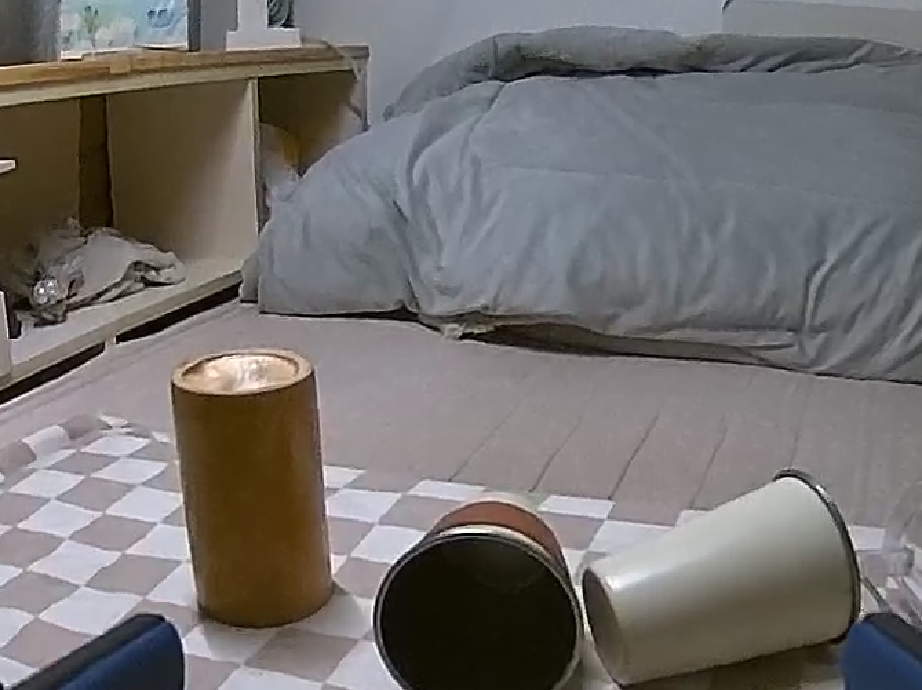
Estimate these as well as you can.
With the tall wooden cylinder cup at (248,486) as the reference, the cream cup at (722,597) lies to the right in the picture.
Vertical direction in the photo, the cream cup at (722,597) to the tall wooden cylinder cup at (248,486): up.
